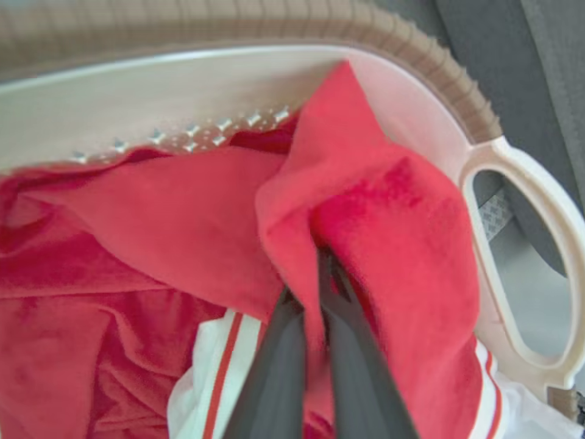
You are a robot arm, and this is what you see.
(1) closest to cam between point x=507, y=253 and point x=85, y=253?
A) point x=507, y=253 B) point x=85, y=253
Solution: B
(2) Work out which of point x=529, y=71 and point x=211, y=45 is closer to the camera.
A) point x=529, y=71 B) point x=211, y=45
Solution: B
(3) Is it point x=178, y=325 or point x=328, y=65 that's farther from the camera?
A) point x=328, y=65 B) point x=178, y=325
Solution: B
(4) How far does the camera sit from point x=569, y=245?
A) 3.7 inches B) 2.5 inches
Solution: A
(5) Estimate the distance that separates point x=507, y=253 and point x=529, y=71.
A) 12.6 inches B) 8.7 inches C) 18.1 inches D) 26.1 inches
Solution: B
